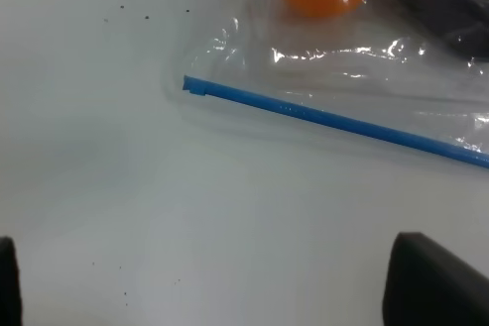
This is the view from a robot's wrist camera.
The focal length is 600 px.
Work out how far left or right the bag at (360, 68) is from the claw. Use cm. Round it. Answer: Right by 12 cm.
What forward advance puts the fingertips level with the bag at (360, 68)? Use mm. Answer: Roughly 316 mm.
